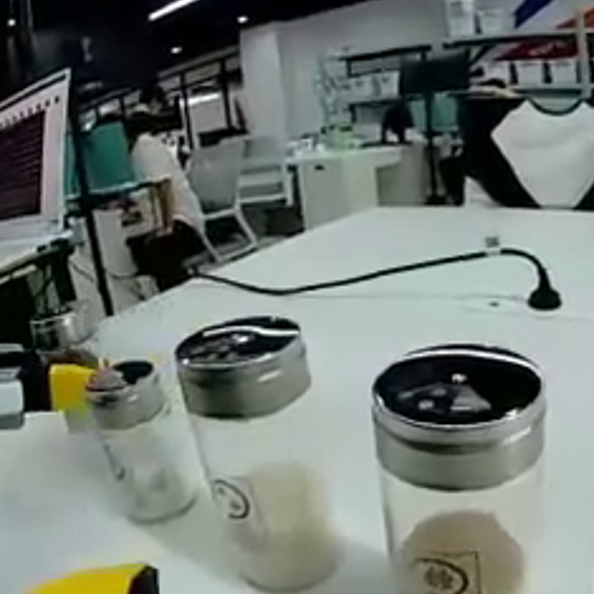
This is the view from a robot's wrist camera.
If the picture were gradually cropped from its left side, which of the small bottle at column 142, row 436 or the white-filled jar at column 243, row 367 would survive longer? the white-filled jar
To slide the small bottle at column 142, row 436 toward the centre of the photo, which side of it should you push on, left or right? left
